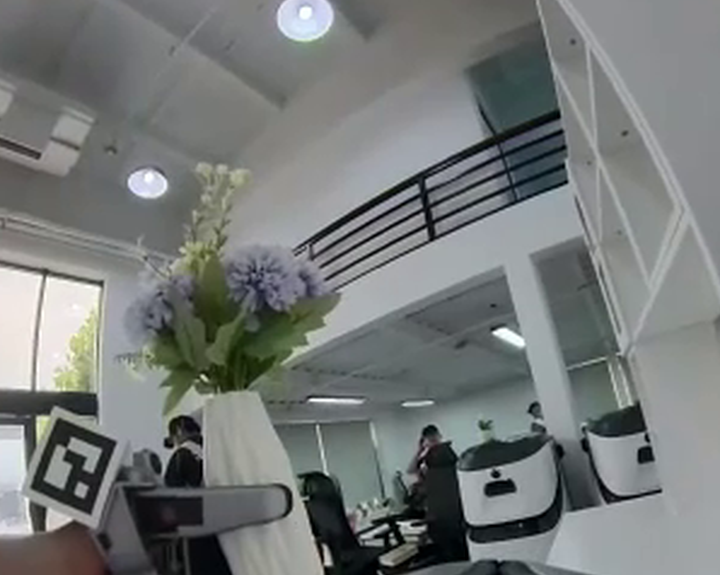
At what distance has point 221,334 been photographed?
0.300 meters

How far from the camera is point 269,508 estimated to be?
0.229 meters

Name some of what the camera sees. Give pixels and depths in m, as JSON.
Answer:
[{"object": "flowers", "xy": [228, 305], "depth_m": 0.308}]

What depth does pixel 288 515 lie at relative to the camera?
0.775 ft

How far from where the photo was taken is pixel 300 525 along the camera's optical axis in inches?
9.56

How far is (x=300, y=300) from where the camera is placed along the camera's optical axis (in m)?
0.316

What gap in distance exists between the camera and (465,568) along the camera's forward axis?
2.97 inches

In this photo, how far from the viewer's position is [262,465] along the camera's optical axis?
0.263 meters

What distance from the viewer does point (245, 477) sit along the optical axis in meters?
0.255

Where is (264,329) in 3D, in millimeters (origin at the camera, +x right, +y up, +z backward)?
(-77, -32, -311)
